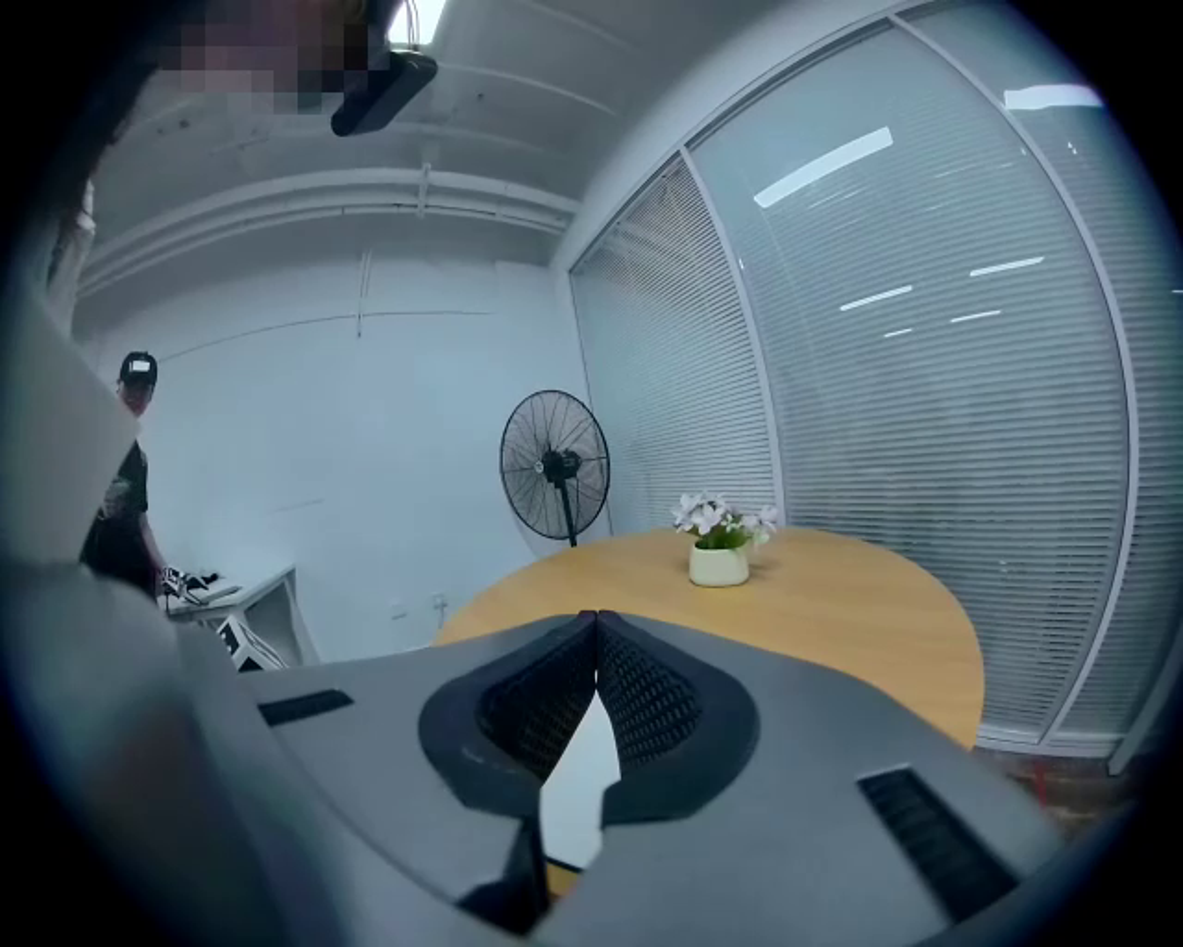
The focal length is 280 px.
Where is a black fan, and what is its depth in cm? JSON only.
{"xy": [551, 442], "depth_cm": 145.4}
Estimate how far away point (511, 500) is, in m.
1.407
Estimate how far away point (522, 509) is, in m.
1.432
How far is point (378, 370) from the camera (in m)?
1.335
